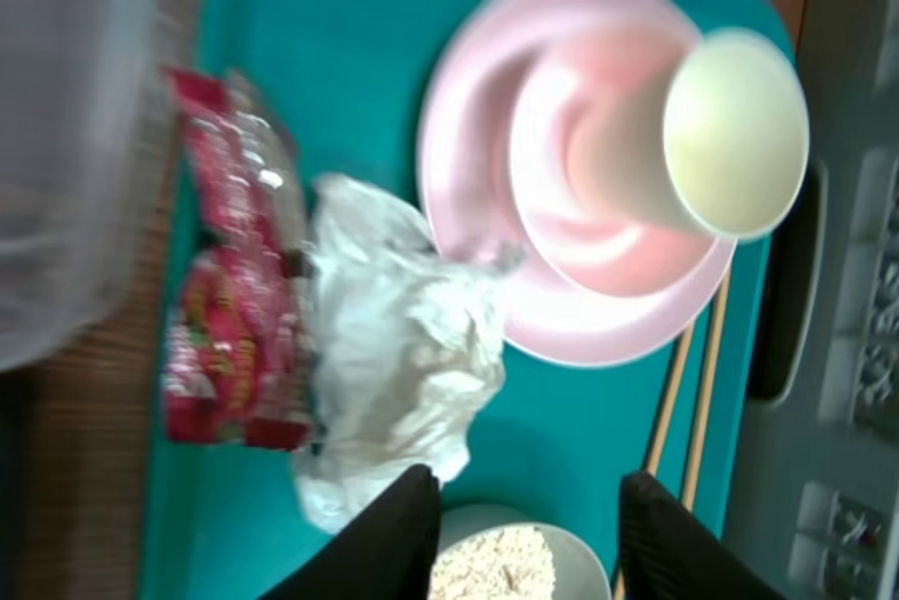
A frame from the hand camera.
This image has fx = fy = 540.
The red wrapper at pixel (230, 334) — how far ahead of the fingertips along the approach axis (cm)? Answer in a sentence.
In the pointing direction, the distance still to close between the jaws and the red wrapper at pixel (230, 334) is 9.9cm.
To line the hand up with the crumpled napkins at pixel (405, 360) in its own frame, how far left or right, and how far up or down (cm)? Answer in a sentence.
The alignment correction needed for the crumpled napkins at pixel (405, 360) in the end effector's frame is 4.8cm left and 4.0cm down.
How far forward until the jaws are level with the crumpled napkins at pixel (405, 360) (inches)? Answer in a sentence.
Ignoring sideways offset, the crumpled napkins at pixel (405, 360) is ahead of the fingertips along the approach axis by 4.2in.
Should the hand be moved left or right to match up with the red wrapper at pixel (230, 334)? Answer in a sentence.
Relative to my fingers, the red wrapper at pixel (230, 334) is on my left.
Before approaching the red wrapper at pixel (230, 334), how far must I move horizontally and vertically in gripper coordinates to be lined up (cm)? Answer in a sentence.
In the gripper frame, pointing the fingers straight at the red wrapper at pixel (230, 334) calls for a shift of 10.8cm left and 2.4cm down.
